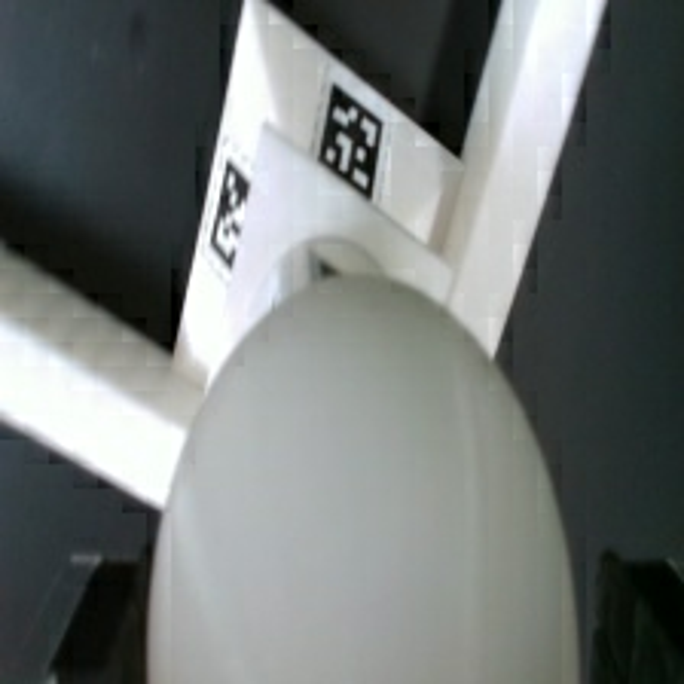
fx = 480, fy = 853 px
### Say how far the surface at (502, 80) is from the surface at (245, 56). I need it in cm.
They're about 8.9 centimeters apart.

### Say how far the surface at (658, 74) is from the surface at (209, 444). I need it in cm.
They're about 20.1 centimeters apart.

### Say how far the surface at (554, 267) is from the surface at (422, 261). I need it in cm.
They're about 9.6 centimeters apart.

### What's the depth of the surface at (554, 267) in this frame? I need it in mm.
It's roughly 203 millimeters from the lens.

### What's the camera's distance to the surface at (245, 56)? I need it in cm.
Looks like 16.5 centimeters.

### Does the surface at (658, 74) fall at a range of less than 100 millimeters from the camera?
no

